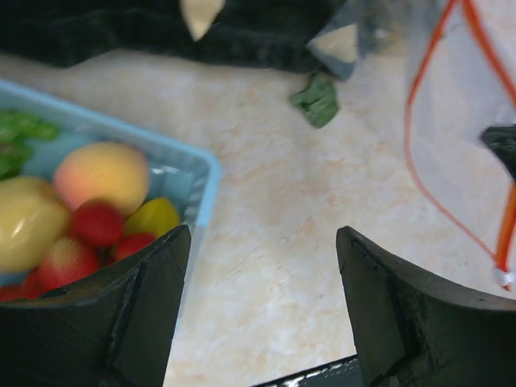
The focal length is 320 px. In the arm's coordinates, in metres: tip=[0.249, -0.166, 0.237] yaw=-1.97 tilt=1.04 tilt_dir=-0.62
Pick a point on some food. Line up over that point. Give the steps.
Food: at (97, 210)
Spot straight below the gripper: (200, 234)
Error right in the picture: about -0.094 m
Error up in the picture: about 0.019 m
Picture right, in the arm's axes = (cos(yaw), sin(yaw)) = (cos(-1.97), sin(-1.97)) = (-0.389, -0.921)
Picture up, in the arm's axes = (-sin(yaw), cos(yaw)) = (0.921, -0.389)
Move = error right * picture right + error up * picture up = -0.094 * (-0.389, -0.921) + 0.019 * (0.921, -0.389) = (0.054, 0.079) m
New position = tip + move = (0.249, -0.166) + (0.054, 0.079) = (0.303, -0.087) m
Distance to move = sqrt(0.054^2 + 0.079^2) = 0.096 m
Lined up before moving (within 0.02 m)? 0.096 >= 0.02, so no
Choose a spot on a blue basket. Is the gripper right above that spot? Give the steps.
Blue basket: at (203, 173)
Spot straight below the gripper: (200, 234)
Error right in the picture: about -0.006 m
Error up in the picture: about 0.059 m
Picture right, in the arm's axes = (cos(yaw), sin(yaw)) = (cos(-1.97), sin(-1.97)) = (-0.389, -0.921)
Picture up, in the arm's axes = (-sin(yaw), cos(yaw)) = (0.921, -0.389)
Move = error right * picture right + error up * picture up = -0.006 * (-0.389, -0.921) + 0.059 * (0.921, -0.389) = (0.057, -0.017) m
New position = tip + move = (0.249, -0.166) + (0.057, -0.017) = (0.306, -0.183) m
Distance to move = sqrt(0.057^2 + (-0.017)^2) = 0.059 m
Lined up (within 0.02 m)? 0.059 >= 0.02, so no
